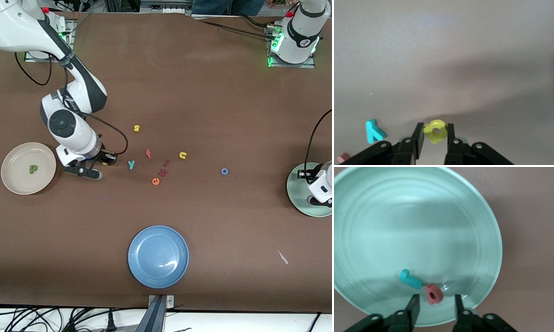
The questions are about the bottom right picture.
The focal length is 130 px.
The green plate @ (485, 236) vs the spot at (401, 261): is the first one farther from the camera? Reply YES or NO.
NO

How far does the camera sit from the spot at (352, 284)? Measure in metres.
Roughly 0.166 m

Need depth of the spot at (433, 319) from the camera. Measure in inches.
Roughly 7.2 in

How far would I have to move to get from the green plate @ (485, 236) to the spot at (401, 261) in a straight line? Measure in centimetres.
Roughly 10.6 cm

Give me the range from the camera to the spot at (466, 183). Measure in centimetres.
Roughly 11.5 cm

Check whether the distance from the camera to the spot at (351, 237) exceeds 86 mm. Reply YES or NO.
YES

